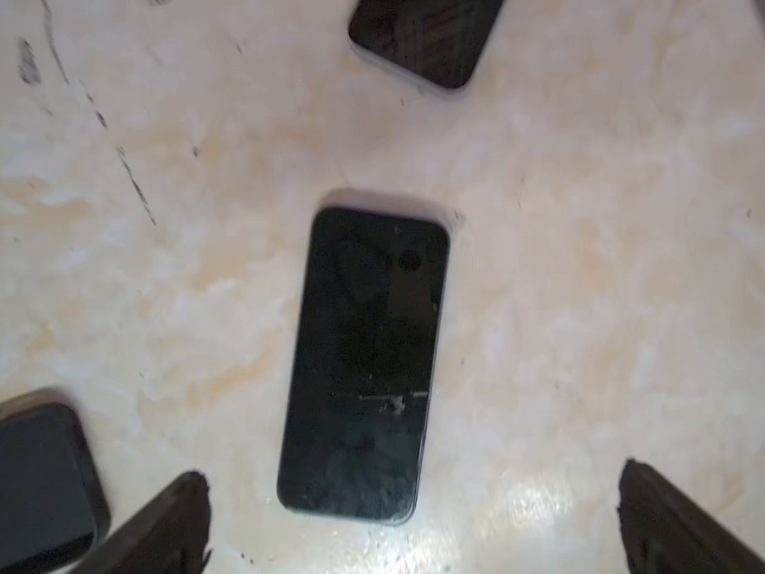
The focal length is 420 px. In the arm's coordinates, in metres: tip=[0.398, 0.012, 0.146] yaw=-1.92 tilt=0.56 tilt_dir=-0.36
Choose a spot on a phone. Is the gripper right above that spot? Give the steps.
Phone: at (365, 365)
Going straight down, the gripper lands at: (409, 391)
Offset right in the picture ≈ -0.023 m
Offset up in the picture ≈ 0.013 m
Picture right, in the arm's axes = (cos(yaw), sin(yaw)) = (cos(-1.92), sin(-1.92)) = (-0.342, -0.940)
Picture up, in the arm's axes = (-sin(yaw), cos(yaw)) = (0.940, -0.342)
Move = offset right × picture right + offset up × picture up = -0.023 × (-0.342, -0.940) + 0.013 × (0.940, -0.342) = (0.020, 0.017) m
Goal = tip + move = (0.398, 0.012) + (0.020, 0.017) = (0.418, 0.029) m
Distance to move = √(0.020² + 0.017²) = 0.026 m
Lined up (within 0.02 m)? 0.026 ≥ 0.02, so no
